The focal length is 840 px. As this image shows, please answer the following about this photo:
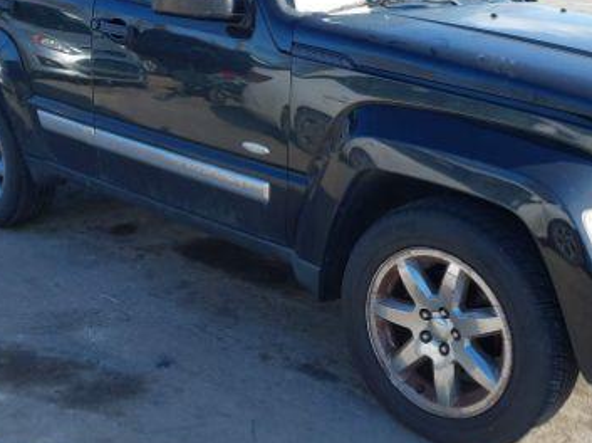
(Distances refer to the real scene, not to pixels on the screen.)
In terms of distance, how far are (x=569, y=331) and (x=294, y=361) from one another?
135 centimetres

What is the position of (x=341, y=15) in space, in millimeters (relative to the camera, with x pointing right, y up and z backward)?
(177, 804, -3243)

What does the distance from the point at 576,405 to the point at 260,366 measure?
1267 millimetres

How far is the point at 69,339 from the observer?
3745 mm

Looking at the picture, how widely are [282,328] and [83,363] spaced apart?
869mm

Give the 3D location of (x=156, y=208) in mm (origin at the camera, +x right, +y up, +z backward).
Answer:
(-647, 61, -3983)

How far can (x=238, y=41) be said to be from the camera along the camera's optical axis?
333cm

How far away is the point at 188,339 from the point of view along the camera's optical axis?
3749 millimetres

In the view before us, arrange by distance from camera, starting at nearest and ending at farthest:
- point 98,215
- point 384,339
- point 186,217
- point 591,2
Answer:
point 384,339 < point 186,217 < point 98,215 < point 591,2

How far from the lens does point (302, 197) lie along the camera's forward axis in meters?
3.25

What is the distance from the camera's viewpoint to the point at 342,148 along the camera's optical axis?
118 inches

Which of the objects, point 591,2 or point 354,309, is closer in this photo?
point 354,309

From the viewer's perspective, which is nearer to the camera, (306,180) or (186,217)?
(306,180)

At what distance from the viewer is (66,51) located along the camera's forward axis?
164 inches

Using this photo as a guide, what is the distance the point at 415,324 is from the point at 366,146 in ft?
2.12

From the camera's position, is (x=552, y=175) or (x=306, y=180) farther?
(x=306, y=180)

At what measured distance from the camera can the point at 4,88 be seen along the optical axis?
4.62 metres

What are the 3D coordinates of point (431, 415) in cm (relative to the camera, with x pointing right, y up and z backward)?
(48, -68, -297)

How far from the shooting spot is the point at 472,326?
110 inches

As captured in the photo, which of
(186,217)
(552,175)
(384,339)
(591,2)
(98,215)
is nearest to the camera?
(552,175)

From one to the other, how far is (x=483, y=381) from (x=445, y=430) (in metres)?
0.27

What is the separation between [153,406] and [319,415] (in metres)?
0.63

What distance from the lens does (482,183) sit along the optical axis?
2.58 metres
